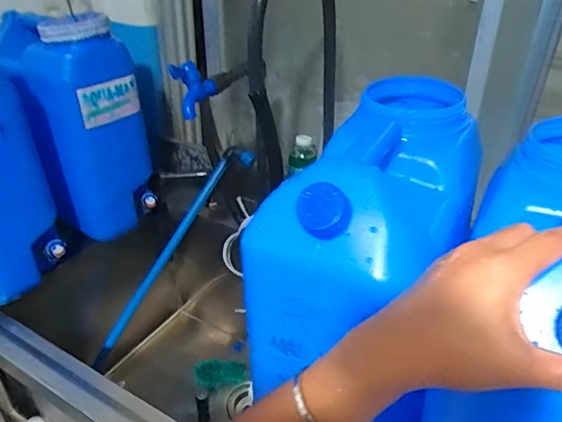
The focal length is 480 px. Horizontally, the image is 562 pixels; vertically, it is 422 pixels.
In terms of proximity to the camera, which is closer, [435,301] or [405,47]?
[435,301]

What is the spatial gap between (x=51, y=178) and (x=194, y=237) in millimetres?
367

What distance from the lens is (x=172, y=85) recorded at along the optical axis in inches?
44.46

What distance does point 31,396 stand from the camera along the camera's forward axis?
0.89 metres

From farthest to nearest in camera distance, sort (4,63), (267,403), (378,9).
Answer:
(378,9), (4,63), (267,403)

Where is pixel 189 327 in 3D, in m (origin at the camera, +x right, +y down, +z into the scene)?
(-0.235, 0.300, 1.235)

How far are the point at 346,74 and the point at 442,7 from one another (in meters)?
0.21

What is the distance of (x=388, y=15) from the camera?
0.88 m

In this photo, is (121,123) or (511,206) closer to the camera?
(511,206)

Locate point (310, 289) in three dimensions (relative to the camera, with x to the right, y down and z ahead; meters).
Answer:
(0.024, 0.063, 0.386)

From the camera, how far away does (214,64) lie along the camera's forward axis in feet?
3.71

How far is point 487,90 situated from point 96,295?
33.63 inches

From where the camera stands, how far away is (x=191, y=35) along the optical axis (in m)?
1.16

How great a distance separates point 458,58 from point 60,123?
69.2 centimetres

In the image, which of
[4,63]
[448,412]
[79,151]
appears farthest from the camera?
[79,151]

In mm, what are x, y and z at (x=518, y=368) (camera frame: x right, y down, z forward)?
(128, 85, 258)

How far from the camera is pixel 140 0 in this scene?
1045 mm

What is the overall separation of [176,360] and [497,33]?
974mm

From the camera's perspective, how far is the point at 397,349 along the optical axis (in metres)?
0.27

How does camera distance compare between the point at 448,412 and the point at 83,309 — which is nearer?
the point at 448,412

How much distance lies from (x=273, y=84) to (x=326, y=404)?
872mm

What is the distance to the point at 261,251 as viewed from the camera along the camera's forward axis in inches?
15.54

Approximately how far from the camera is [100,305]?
1020 millimetres
